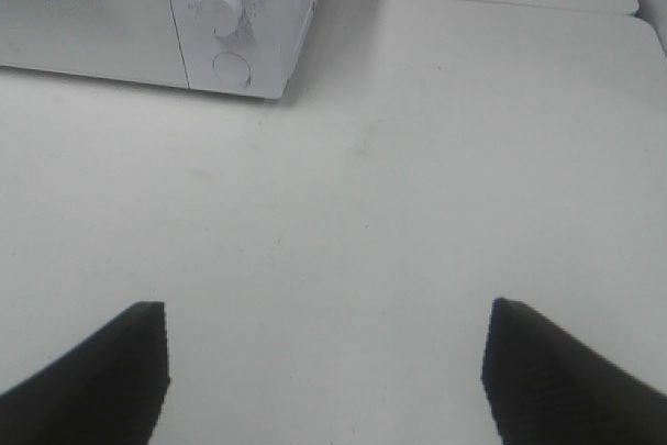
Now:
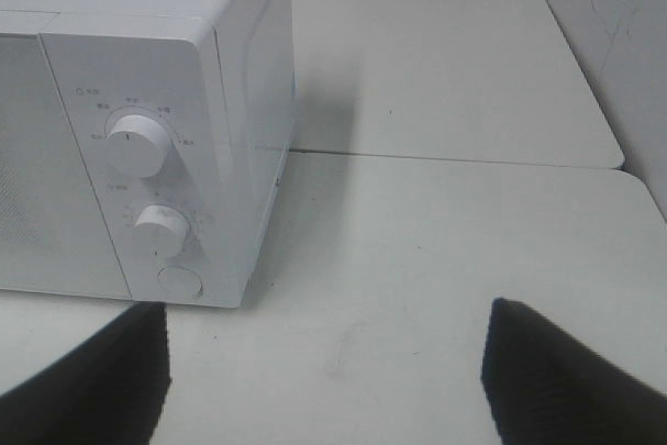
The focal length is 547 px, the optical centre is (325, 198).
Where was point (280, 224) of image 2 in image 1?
[315, 44]
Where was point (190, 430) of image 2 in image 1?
[241, 182]
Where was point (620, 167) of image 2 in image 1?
[634, 14]
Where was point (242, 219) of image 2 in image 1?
[287, 14]
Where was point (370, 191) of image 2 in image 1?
[398, 23]
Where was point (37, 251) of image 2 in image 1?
[110, 34]
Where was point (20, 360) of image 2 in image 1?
[96, 128]
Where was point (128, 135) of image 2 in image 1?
out of view
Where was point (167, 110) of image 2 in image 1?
out of view
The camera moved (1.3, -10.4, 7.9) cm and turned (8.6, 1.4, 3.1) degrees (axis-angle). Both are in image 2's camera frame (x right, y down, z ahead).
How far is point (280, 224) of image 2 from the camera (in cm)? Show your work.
In image 1: (315, 44)
Lens distortion: small
With the camera's turn undone = (315, 44) rotated by (-8.6, -1.4, -3.1) degrees = (296, 131)
Parallax in y = 131 - 224 = -93 px
Pixels from centre = 131 - 198 = -67 px
Depth = (focal length · move down - pixels from centre · move ahead) / parallax = (547 · (-10.4) - (-67) · 7.9) / (-93) = (-5688.8 - (-529.3)) / (-93) = -5159.5 / (-93) = 55.5 cm
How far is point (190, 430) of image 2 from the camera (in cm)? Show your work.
In image 1: (241, 182)
Lens distortion: small
With the camera's turn undone = (241, 182) rotated by (-8.6, -1.4, -3.1) degrees = (228, 270)
Parallax in y = 270 - 430 = -160 px
Pixels from centre = 270 - 198 = 72 px
Depth = (focal length · move down - pixels from centre · move ahead) / parallax = (547 · (-10.4) - 72 · 7.9) / (-160) = (-5688.8 - 568.8) / (-160) = -6257.6 / (-160) = 39.1 cm
